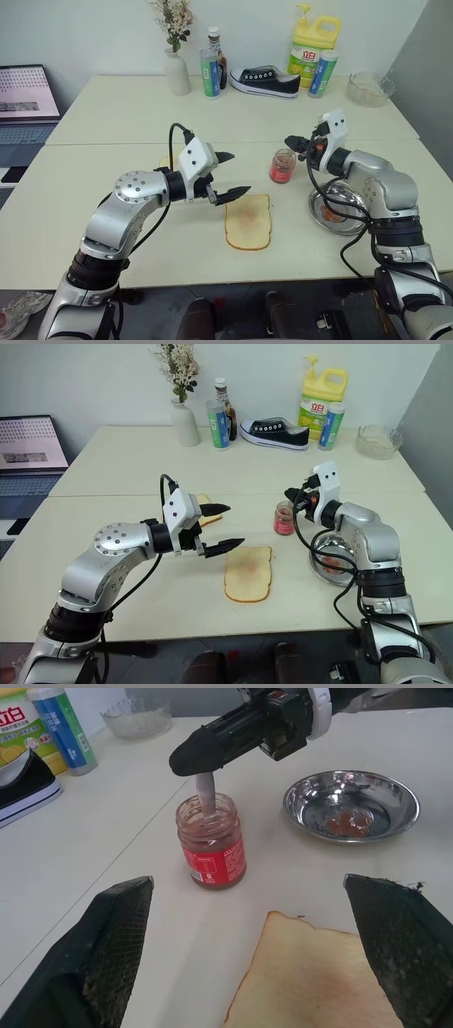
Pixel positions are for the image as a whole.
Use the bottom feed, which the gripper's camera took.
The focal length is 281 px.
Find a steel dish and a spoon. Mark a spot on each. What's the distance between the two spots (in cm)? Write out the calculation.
Steel dish: at (291, 801), depth ≈ 33.0 cm
Spoon: at (207, 796), depth ≈ 22.6 cm
Gap across the image ≈ 9.5 cm
Depth gap = 33.0 - 22.6 = 10.4 cm
Straight-line distance = √(gap across the image² + depth gap²) = √(9.5² + 10.4²) = 14.1 cm
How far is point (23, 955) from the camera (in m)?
0.252
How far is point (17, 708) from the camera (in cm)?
48.1
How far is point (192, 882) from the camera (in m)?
0.284
